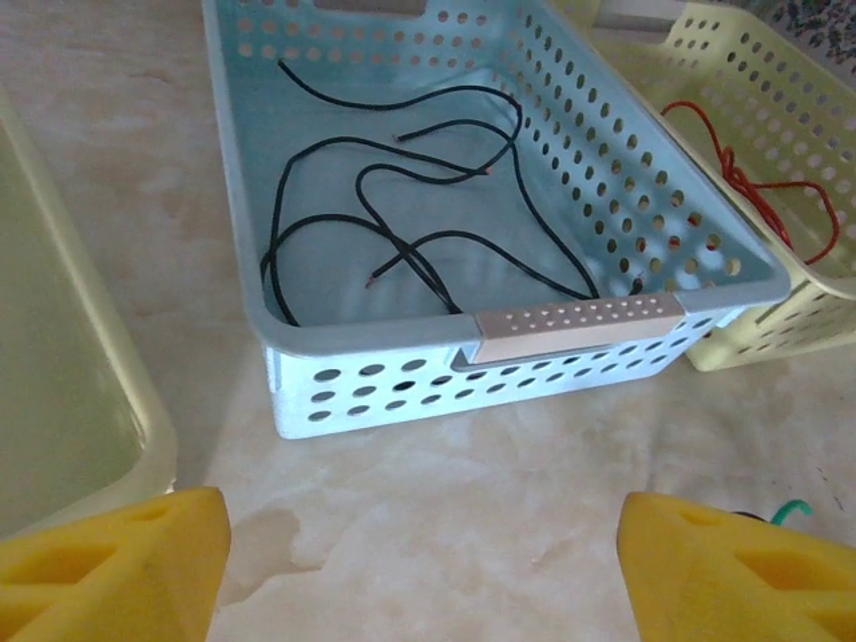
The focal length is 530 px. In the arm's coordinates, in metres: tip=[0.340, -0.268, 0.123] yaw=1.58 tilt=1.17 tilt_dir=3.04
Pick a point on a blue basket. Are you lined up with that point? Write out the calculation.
Blue basket: at (444, 367)
Where the gripper would land if it went straight down: (339, 630)
Offset right in the image: about 0.022 m
Offset up in the image: about 0.074 m
Image right, in the arm's axes = (cos(yaw), sin(yaw)) = (cos(1.58), sin(1.58)) = (-0.009, 1.000)
Image up, in the arm's axes = (-sin(yaw), cos(yaw)) = (-1.000, -0.009)
Move = offset right * image right + offset up * image up = 0.022 * (-0.009, 1.000) + 0.074 * (-1.000, -0.009) = (-0.074, 0.021) m
Target = tip + move = (0.340, -0.268) + (-0.074, 0.021) = (0.266, -0.247) m
Distance to move = sqrt((-0.074)^2 + 0.021^2) = 0.077 m
Lined up (within 0.02 m)? 0.077 >= 0.02, so no
